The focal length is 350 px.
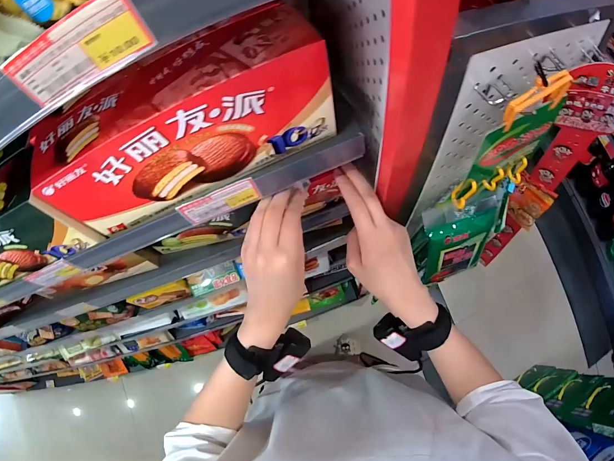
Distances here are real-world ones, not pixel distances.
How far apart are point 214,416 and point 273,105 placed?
327mm

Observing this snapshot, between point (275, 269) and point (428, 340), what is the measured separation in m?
0.195

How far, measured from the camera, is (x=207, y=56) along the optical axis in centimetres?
20.7

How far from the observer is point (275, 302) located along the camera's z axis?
0.320 m

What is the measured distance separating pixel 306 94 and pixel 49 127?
0.211m

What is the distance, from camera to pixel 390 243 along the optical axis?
0.351 m

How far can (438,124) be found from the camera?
238mm

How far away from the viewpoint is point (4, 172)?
21.1 centimetres

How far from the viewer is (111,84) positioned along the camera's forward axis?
21.5 cm

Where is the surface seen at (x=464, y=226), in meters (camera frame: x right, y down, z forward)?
(0.173, -0.002, 0.348)

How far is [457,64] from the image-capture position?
17.6 centimetres

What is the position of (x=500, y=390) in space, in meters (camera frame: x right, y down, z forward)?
(0.231, 0.187, 0.324)

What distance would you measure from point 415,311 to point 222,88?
0.972 feet

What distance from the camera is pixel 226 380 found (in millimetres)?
343

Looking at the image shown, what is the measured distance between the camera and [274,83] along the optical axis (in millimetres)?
217

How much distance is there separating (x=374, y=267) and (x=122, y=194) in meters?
0.256

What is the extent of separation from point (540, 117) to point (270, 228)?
0.845ft

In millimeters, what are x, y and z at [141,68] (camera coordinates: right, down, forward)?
(-122, -121, 215)
